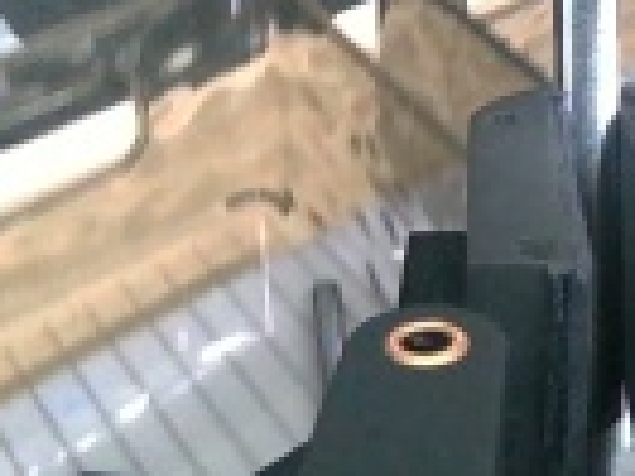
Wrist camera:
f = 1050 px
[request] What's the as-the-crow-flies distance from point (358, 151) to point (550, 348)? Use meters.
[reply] 0.17
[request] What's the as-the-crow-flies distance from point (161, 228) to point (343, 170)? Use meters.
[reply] 0.05
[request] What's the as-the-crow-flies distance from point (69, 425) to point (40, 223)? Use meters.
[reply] 0.05
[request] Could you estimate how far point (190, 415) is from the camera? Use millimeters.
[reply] 254
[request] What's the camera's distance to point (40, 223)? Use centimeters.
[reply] 26
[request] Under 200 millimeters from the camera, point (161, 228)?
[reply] No
